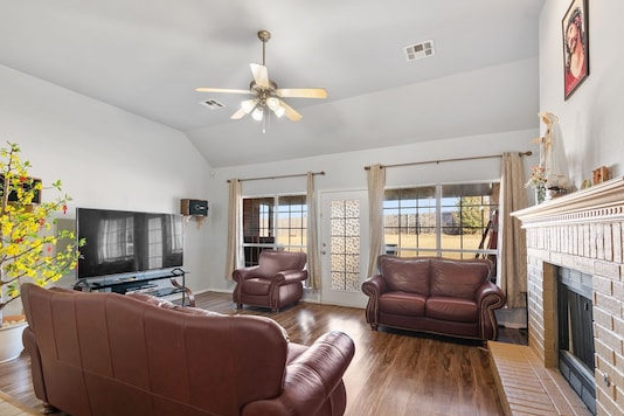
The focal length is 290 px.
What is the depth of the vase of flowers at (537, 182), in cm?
241.0
